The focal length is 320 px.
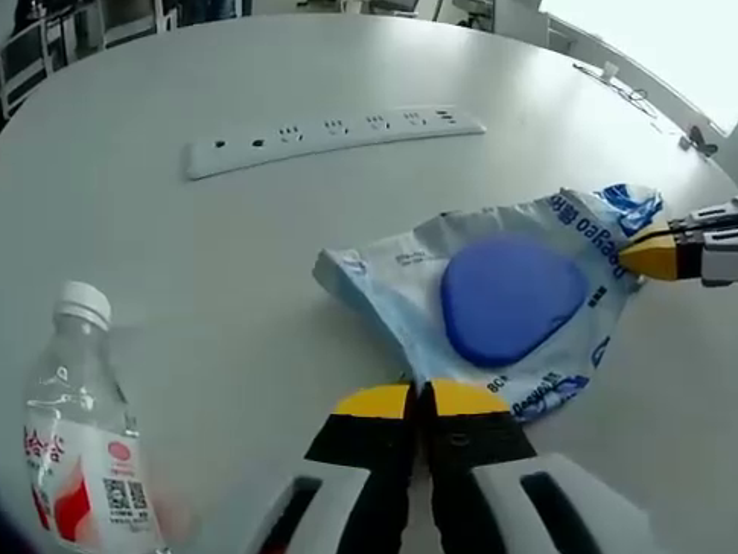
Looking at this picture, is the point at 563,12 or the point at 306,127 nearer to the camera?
the point at 306,127

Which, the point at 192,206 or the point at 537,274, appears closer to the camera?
the point at 537,274

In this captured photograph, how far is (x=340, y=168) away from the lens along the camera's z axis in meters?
0.227

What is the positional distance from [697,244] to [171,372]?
314mm

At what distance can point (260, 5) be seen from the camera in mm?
1802

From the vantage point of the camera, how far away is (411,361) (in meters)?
0.125

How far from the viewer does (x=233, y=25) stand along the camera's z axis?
467 millimetres

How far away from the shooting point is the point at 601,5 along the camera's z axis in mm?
1151

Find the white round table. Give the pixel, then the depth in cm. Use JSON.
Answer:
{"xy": [154, 229], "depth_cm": 17.3}

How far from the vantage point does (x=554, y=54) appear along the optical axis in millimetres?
880

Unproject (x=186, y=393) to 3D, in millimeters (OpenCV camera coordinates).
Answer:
(-87, 56, 126)

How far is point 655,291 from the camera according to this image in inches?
7.88

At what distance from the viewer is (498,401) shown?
9.1 cm

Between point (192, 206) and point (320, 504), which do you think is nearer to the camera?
point (320, 504)

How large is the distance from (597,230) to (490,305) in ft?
0.387

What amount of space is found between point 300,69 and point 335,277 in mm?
330

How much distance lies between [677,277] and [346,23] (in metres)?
0.716

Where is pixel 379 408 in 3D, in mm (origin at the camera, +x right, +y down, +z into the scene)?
(2, 42, 96)
